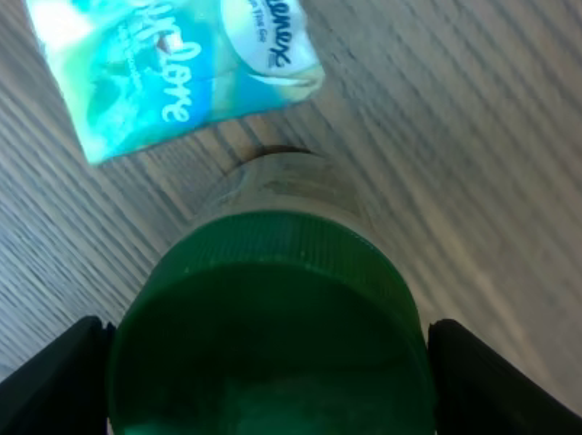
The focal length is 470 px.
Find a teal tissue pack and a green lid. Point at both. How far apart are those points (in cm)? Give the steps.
Teal tissue pack: at (176, 45), depth ~ 12.6 cm
Green lid: at (269, 345), depth ~ 8.0 cm
Offset in the image plane ~ 6.8 cm
Depth offset = 12.6 - 8.0 = 4.6 cm
Distance = sqrt(offset in the image plane**2 + depth offset**2) = sqrt(6.8**2 + 4.6**2) = 8.2 cm
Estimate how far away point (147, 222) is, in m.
0.17
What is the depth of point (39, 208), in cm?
16.5
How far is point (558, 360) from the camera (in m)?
0.20
